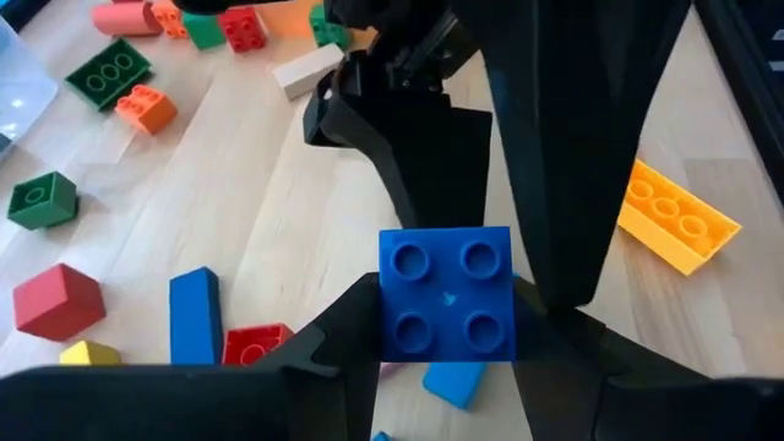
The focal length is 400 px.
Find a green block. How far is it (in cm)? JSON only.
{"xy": [115, 69], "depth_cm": 35.8}
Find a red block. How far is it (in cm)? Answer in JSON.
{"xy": [58, 300], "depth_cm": 22.5}
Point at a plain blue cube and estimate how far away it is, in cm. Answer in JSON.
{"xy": [453, 379], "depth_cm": 19.1}
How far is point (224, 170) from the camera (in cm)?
30.3
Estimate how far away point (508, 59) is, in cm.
7.3
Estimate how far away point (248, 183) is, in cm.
29.3
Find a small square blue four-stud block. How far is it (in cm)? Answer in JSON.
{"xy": [445, 267], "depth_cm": 9.5}
